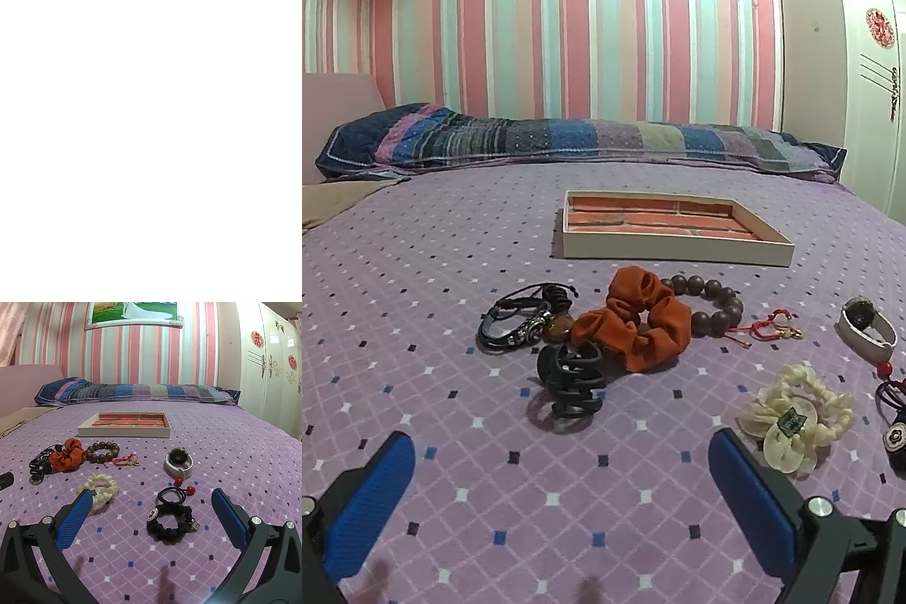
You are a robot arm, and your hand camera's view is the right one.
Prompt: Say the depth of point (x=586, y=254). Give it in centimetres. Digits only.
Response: 45.2

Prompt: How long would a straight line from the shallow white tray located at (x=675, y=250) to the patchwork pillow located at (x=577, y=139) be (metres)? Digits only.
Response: 0.901

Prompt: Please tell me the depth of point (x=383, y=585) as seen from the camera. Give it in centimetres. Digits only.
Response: 11.4

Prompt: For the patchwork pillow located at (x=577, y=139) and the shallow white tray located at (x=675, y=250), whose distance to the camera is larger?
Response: patchwork pillow

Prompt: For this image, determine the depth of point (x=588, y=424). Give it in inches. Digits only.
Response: 8.7

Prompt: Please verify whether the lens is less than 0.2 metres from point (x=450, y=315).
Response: no

